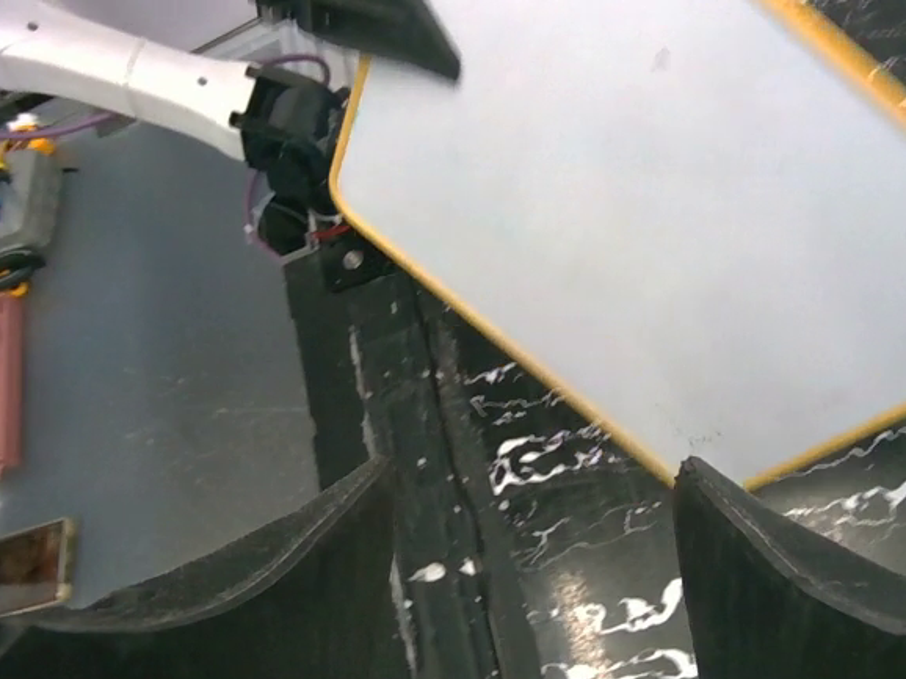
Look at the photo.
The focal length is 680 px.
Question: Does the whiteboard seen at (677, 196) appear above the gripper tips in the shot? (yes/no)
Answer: yes

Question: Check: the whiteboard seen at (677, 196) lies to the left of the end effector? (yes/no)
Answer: no

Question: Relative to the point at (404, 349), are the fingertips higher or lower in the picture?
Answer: lower

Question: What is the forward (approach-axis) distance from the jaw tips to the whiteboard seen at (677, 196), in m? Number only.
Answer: 0.203

